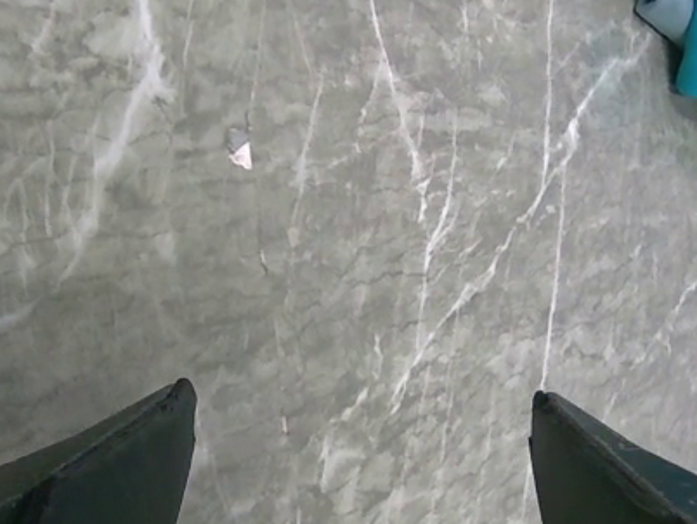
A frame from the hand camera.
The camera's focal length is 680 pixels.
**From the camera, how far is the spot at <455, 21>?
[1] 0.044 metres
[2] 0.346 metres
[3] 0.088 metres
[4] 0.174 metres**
2

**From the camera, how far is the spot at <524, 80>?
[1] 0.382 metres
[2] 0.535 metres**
1

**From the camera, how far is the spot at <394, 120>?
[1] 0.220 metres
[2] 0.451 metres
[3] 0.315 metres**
3

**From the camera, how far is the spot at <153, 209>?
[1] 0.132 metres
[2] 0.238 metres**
2

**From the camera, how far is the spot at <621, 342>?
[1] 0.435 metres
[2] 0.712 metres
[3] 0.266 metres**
1

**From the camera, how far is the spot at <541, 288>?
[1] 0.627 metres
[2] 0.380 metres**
2

